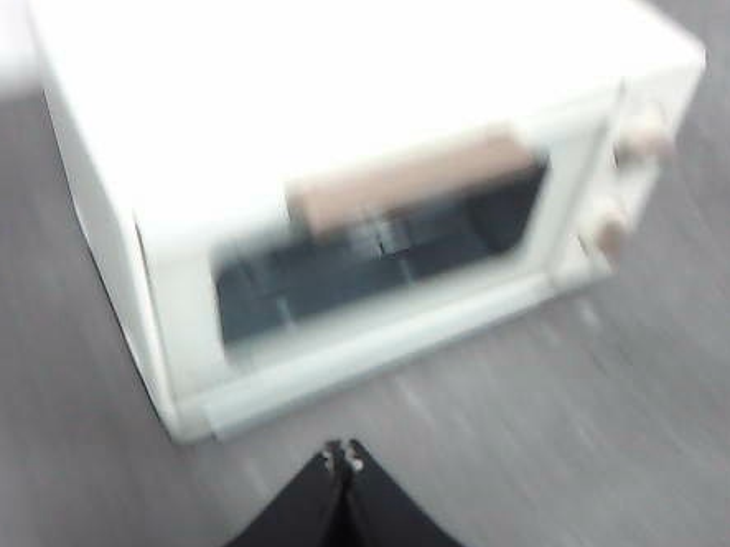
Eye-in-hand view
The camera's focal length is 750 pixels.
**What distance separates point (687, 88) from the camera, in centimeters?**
approximately 47.8 centimeters

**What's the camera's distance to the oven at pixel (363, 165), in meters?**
approximately 0.383 meters

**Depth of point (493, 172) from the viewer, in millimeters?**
approximately 396 millimeters

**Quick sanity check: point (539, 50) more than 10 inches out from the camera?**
yes

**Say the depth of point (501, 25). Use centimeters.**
approximately 46.5 centimeters

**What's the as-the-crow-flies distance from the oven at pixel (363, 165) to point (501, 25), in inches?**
approximately 5.9 inches

